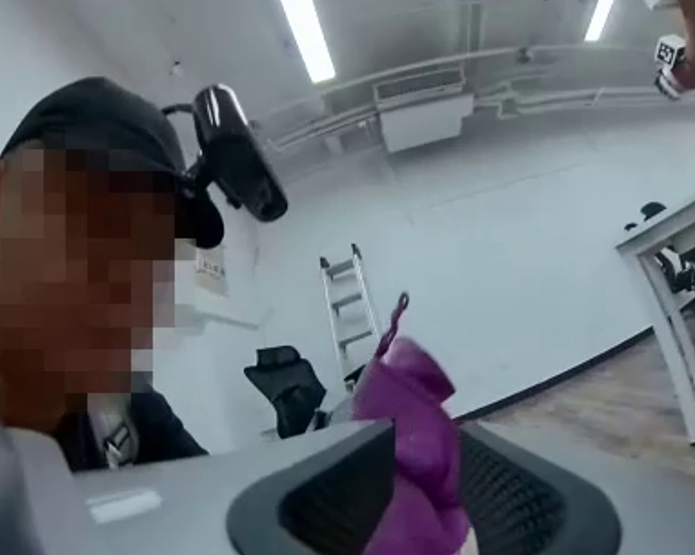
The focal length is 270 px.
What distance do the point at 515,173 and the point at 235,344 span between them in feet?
10.49

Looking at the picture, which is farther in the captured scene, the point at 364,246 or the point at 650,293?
the point at 364,246

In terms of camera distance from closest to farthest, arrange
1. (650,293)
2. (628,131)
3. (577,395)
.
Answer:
(650,293)
(577,395)
(628,131)

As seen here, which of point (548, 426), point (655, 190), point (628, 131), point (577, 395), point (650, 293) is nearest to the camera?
point (650, 293)

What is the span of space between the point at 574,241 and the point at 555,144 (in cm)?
127.6

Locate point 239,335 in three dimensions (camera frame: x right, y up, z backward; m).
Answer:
(-0.977, -0.504, -2.490)

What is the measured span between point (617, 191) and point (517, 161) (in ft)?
4.00

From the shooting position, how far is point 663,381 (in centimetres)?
75.5

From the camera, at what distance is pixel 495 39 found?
215.3 centimetres

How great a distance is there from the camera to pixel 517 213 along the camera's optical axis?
2328 millimetres

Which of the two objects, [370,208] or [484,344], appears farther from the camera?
[370,208]

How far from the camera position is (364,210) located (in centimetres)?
283.8

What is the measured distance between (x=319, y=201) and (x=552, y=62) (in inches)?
127.65

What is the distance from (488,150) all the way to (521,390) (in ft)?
8.33

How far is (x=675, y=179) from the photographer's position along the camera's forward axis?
5.666 feet

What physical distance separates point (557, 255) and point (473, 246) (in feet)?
2.74

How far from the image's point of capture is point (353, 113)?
2.58 m

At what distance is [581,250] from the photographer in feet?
6.60

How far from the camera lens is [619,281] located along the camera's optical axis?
1.79 metres

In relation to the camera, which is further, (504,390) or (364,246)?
(364,246)

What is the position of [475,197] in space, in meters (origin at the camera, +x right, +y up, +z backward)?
(1.255, 0.834, -2.515)

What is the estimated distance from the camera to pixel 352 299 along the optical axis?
96.24 inches

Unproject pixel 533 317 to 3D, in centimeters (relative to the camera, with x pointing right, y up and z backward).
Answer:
(161.1, -35.4, -202.2)
